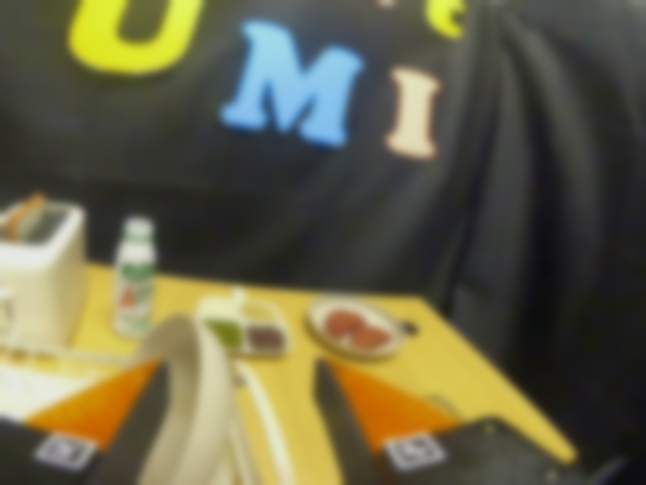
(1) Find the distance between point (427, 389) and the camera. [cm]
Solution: 52.4 centimetres
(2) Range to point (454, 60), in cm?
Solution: 90.1 centimetres
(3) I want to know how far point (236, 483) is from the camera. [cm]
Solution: 24.9 centimetres
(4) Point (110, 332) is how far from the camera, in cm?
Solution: 40.9 centimetres
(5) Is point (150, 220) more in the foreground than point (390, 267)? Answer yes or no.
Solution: yes
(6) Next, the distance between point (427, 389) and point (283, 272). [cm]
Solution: 53.1 centimetres
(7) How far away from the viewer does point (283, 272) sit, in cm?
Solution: 91.4 centimetres
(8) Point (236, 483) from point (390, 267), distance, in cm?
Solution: 86.1 centimetres
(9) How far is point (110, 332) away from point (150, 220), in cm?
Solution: 37.9 centimetres
